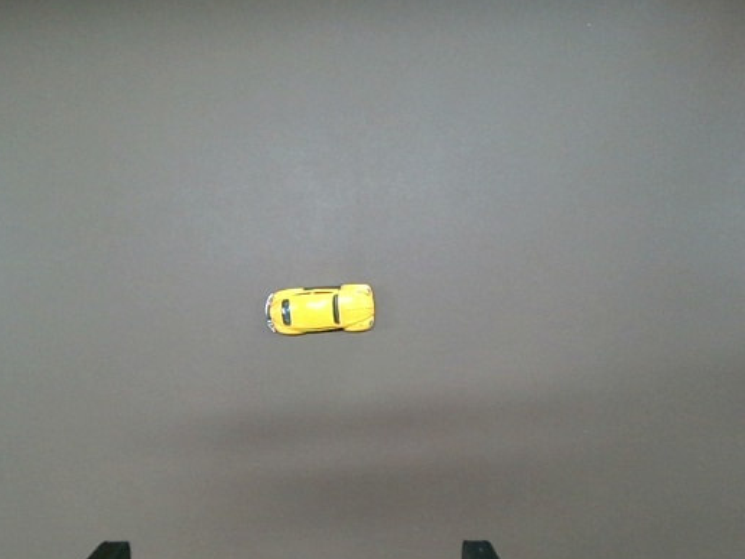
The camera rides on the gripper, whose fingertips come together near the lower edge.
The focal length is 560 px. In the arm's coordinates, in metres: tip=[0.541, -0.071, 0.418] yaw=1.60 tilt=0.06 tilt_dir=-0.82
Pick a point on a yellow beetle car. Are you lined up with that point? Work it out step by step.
Yellow beetle car: at (308, 309)
Going straight down, the gripper lands at: (343, 344)
Offset right in the picture ≈ -0.033 m
Offset up in the picture ≈ 0.040 m
Picture right, in the arm's axes = (cos(yaw), sin(yaw)) = (cos(1.60), sin(1.60)) = (-0.029, 1.000)
Picture up, in the arm's axes = (-sin(yaw), cos(yaw)) = (-1.000, -0.029)
Move = offset right × picture right + offset up × picture up = -0.033 × (-0.029, 1.000) + 0.040 × (-1.000, -0.029) = (-0.039, -0.034) m
New position = tip + move = (0.541, -0.071) + (-0.039, -0.034) = (0.502, -0.105) m
Length of the move = √((-0.039)² + (-0.034)²) = 0.052 m
Lined up (within 0.02 m)? 0.052 ≥ 0.02, so no
